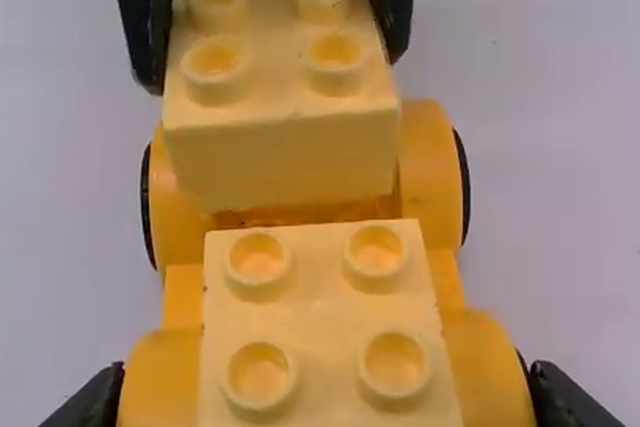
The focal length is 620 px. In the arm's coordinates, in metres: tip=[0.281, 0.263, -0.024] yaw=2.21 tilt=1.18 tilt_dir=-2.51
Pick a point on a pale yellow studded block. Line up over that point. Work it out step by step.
Pale yellow studded block: at (323, 343)
Going straight down, the gripper lands at: (332, 402)
Gap right in the picture ~ -0.002 m
Gap up in the picture ~ -0.001 m
Picture right, in the arm's axes = (cos(yaw), sin(yaw)) = (cos(2.21), sin(2.21)) = (-0.597, 0.803)
Picture up, in the arm's axes = (-sin(yaw), cos(yaw)) = (-0.803, -0.597)
Move = gap right * picture right + gap up * picture up = -0.002 * (-0.597, 0.803) + (-0.001) * (-0.803, -0.597) = (0.002, -0.001) m
Target = tip + move = (0.281, 0.263) + (0.002, -0.001) = (0.283, 0.262) m
Length of the move = sqrt(0.002**2 + (-0.001)**2) = 0.002 m
Lined up before the move (within 0.02 m)? 0.002 < 0.02, so yes
